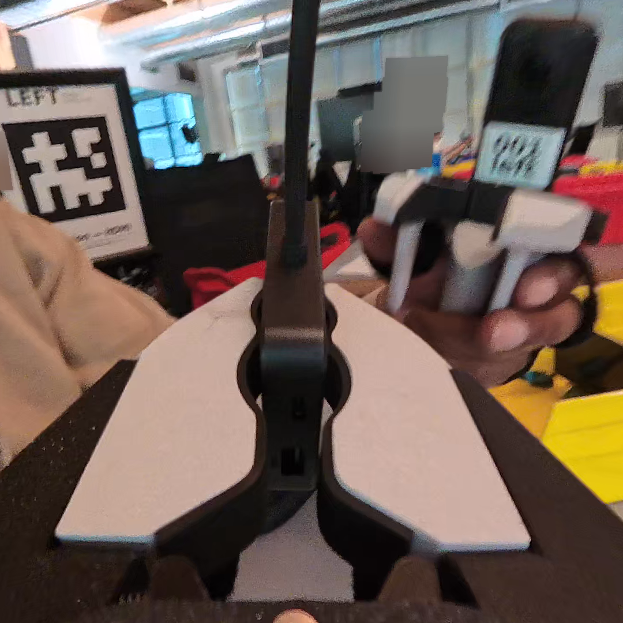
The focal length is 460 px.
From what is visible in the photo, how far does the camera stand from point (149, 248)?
32.73 inches

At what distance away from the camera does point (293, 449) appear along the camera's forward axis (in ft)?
0.350

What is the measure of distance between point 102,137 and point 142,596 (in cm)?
81.6

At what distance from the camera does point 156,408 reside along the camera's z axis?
0.270 ft

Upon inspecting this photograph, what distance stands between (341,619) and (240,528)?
2.5 centimetres

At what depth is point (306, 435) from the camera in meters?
0.104

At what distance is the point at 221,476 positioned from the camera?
0.070m

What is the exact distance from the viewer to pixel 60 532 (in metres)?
0.062

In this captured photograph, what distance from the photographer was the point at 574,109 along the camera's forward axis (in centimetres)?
23.8

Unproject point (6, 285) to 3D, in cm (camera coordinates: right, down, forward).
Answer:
(-24.9, -2.0, 37.1)

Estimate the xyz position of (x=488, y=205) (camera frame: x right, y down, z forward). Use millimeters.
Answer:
(86, -51, 230)

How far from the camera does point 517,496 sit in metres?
0.070

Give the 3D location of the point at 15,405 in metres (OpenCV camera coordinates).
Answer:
(-0.233, 0.074, 0.356)

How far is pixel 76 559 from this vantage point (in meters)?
0.059
